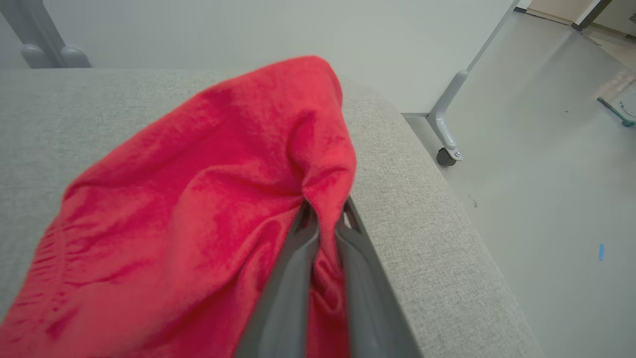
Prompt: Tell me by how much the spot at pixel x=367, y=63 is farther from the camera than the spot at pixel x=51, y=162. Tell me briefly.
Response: Close to 47.3 cm.

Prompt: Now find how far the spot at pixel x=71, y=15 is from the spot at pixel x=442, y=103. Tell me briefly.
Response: About 93.7 cm, straight-line.

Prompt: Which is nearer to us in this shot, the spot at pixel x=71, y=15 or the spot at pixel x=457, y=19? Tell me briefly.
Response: Should be the spot at pixel x=71, y=15.

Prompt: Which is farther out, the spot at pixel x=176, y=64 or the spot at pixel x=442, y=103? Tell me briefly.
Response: I'd go with the spot at pixel x=442, y=103.

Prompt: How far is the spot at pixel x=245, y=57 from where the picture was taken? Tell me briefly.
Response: About 54.3 cm.

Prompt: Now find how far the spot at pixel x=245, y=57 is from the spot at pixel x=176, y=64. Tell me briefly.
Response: About 14.5 cm, straight-line.

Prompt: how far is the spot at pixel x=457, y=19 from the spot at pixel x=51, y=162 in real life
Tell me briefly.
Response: They're about 79.4 cm apart.

